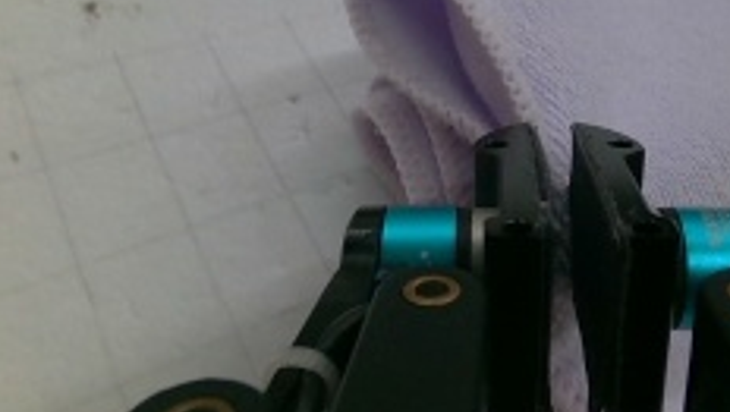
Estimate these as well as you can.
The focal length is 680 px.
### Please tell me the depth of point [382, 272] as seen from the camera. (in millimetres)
82 millimetres

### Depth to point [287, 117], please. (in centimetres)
15.4 centimetres

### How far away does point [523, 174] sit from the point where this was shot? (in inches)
3.4 inches

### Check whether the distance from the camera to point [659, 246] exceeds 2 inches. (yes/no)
Yes

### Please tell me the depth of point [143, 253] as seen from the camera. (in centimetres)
13.1 centimetres

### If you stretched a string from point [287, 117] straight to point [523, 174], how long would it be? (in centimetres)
7.9 centimetres

